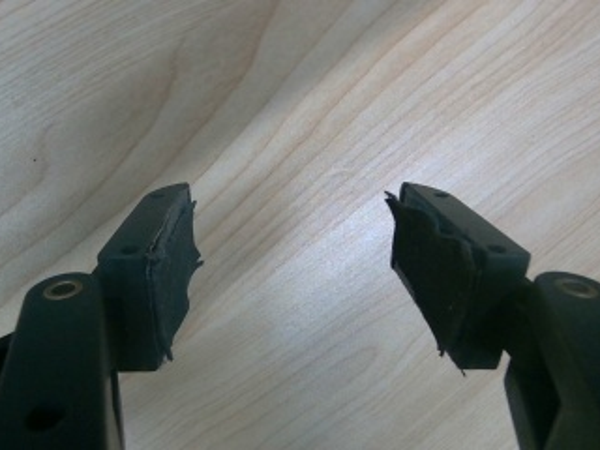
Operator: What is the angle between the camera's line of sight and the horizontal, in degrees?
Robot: 76
